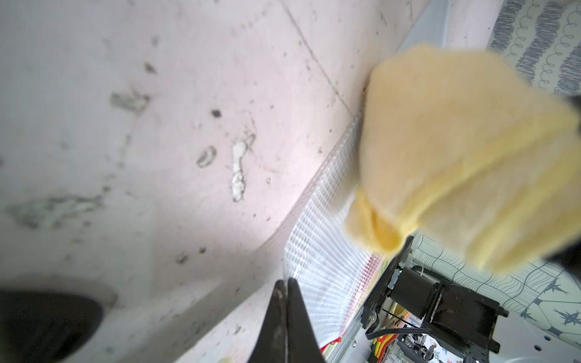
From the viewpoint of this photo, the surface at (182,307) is 66 mm away.
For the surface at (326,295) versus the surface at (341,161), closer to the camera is the surface at (341,161).
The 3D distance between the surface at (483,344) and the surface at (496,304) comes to 55 mm.
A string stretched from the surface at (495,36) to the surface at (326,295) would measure 552 mm.
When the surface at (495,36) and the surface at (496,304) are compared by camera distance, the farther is the surface at (495,36).
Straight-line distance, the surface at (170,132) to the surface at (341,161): 79 mm.
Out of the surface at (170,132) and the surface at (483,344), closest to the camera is the surface at (170,132).
